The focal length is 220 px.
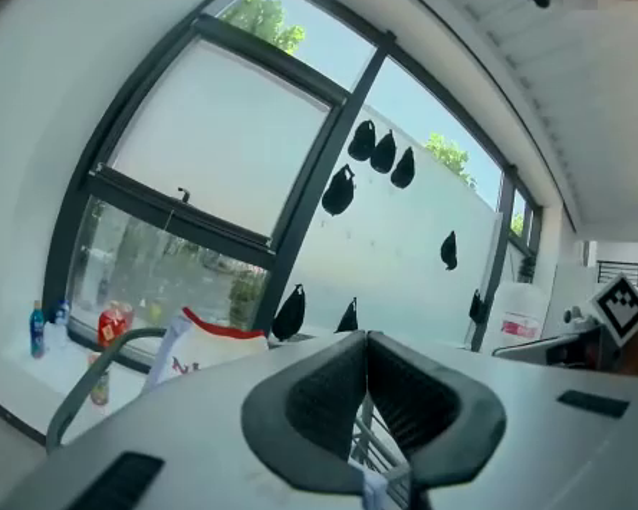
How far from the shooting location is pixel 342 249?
1.079 metres

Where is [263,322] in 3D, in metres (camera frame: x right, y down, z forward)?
(-0.228, 0.274, 0.884)

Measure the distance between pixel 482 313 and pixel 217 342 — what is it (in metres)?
1.911

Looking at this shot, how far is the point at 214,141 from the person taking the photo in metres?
0.815

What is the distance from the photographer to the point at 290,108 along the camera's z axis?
0.888 meters

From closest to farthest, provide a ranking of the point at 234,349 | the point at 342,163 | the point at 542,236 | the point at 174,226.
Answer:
the point at 234,349 → the point at 174,226 → the point at 342,163 → the point at 542,236

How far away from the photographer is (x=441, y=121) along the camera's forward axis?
48.41 inches

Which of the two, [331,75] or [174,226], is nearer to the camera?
[174,226]

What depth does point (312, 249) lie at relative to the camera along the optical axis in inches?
40.50

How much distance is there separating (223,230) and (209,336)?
443 millimetres

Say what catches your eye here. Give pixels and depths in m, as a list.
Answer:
- shirt (201, 339): 0.499 m

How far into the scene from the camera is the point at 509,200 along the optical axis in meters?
1.485

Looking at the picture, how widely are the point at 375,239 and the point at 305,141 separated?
2.018 feet

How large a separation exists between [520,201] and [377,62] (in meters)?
2.226

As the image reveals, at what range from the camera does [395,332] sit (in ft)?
4.124

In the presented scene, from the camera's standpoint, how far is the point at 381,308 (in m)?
1.199

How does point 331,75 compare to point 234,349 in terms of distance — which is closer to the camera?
point 234,349

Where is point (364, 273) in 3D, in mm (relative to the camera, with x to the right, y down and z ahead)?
(237, 102, 1134)
